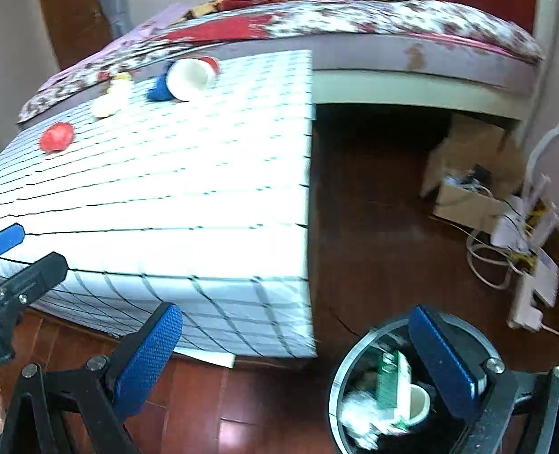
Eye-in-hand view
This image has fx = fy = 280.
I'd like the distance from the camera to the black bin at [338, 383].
It's roughly 27.6 centimeters from the lens.
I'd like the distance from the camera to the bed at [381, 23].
It's roughly 48.2 centimeters from the lens.
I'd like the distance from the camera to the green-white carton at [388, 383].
It's roughly 34.2 centimeters from the lens.
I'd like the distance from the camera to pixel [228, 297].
It's roughly 20.1 centimeters from the lens.
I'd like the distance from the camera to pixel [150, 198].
It's roughly 23.2 centimeters from the lens.
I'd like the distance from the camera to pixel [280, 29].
It's roughly 52.3 centimeters from the lens.
